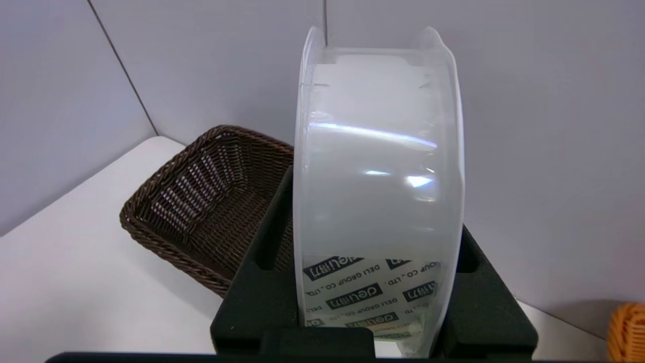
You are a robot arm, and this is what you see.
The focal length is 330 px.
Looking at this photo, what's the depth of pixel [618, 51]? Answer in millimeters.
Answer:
201 millimeters
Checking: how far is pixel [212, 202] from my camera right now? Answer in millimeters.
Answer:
486 millimeters
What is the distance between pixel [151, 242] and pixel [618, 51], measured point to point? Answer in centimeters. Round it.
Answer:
42 centimeters
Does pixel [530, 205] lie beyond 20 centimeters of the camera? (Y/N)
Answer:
Y
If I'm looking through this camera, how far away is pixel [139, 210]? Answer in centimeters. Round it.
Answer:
39 centimeters
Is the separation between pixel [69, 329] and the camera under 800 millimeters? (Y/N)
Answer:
Y
